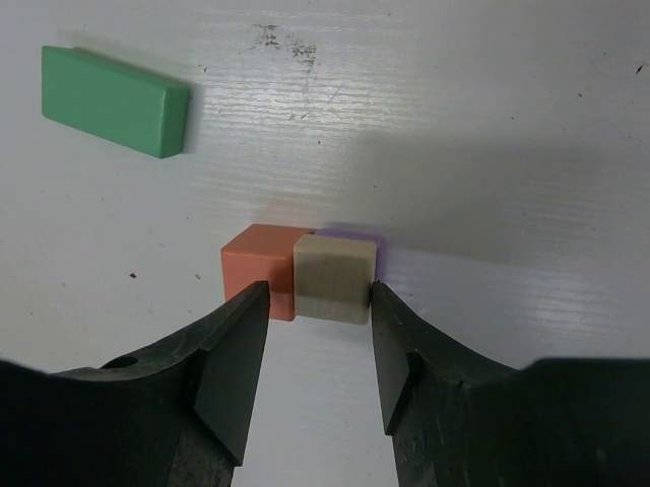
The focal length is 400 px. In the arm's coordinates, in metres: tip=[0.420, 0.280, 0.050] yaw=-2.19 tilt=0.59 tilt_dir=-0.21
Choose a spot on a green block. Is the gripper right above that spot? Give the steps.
Green block: at (114, 100)
Going straight down, the gripper lands at: (319, 289)
Gap right in the image ≈ -0.090 m
Gap up in the image ≈ 0.067 m
Image right, in the arm's axes = (cos(yaw), sin(yaw)) = (cos(-2.19), sin(-2.19)) = (-0.580, -0.814)
Image up, in the arm's axes = (-sin(yaw), cos(yaw)) = (0.814, -0.580)
Move = gap right * image right + gap up * image up = -0.090 * (-0.580, -0.814) + 0.067 * (0.814, -0.580) = (0.107, 0.034) m
Goal = tip + move = (0.420, 0.280) + (0.107, 0.034) = (0.527, 0.314) m
Length of the move = sqrt(0.107^2 + 0.034^2) = 0.112 m
Lined up (within 0.02 m)? 0.112 >= 0.02, so no
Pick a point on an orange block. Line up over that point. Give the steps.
Orange block: at (258, 254)
Going straight down, the gripper lands at: (319, 289)
Gap right in the image ≈ -0.025 m
Gap up in the image ≈ 0.012 m
Image right, in the arm's axes = (cos(yaw), sin(yaw)) = (cos(-2.19), sin(-2.19)) = (-0.580, -0.814)
Image up, in the arm's axes = (-sin(yaw), cos(yaw)) = (0.814, -0.580)
Move = gap right * image right + gap up * image up = -0.025 * (-0.580, -0.814) + 0.012 * (0.814, -0.580) = (0.024, 0.013) m
Goal = tip + move = (0.420, 0.280) + (0.024, 0.013) = (0.444, 0.293) m
Length of the move = sqrt(0.024^2 + 0.013^2) = 0.027 m
Lined up before the move (within 0.02 m)? 0.027 >= 0.02, so no
